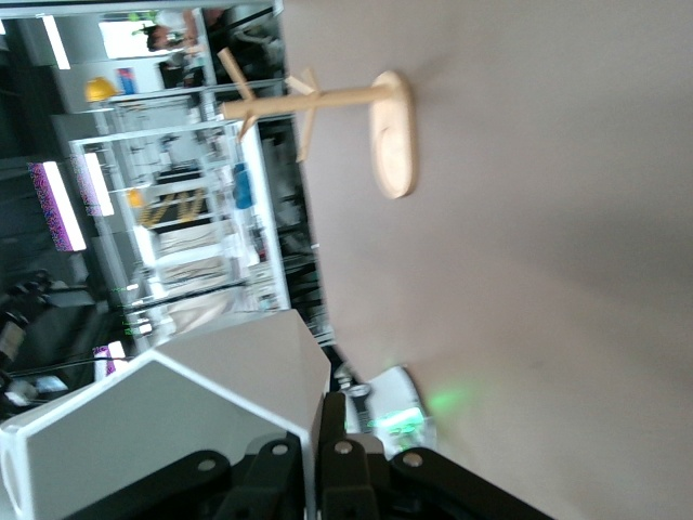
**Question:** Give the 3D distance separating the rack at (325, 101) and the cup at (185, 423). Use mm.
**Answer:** 609 mm

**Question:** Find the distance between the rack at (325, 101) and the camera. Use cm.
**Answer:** 67.8 cm

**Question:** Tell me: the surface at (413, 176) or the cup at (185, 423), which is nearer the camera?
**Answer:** The cup at (185, 423)

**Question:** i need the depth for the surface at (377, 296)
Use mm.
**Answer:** 1063 mm

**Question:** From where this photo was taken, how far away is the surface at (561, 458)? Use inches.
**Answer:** 21.2 in

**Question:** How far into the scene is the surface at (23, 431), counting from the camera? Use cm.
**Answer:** 12.8 cm

